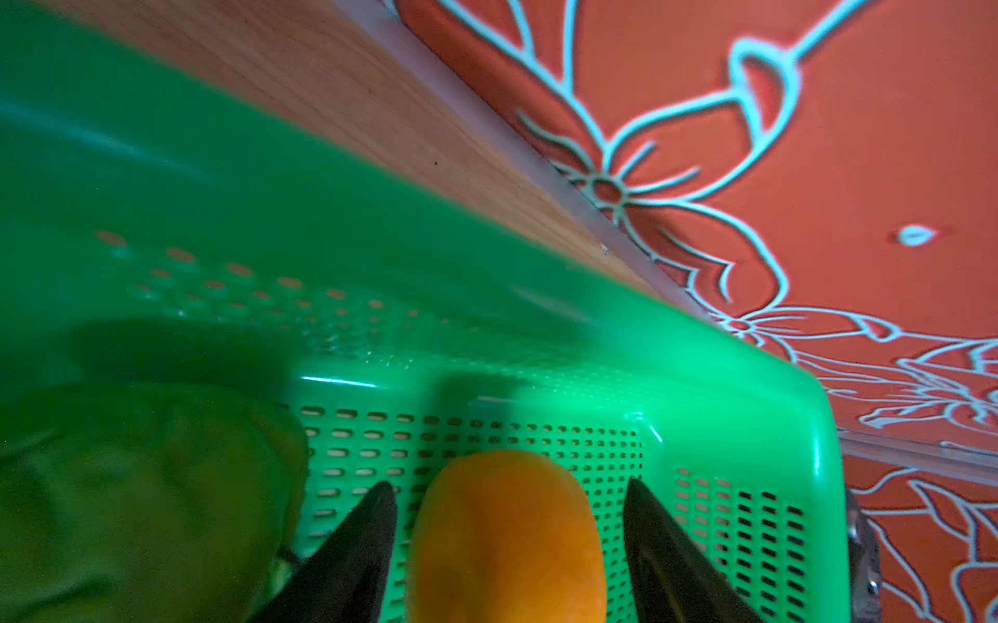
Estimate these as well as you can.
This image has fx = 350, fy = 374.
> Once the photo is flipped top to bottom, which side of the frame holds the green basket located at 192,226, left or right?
left
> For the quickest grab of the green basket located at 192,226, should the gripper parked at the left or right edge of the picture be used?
left
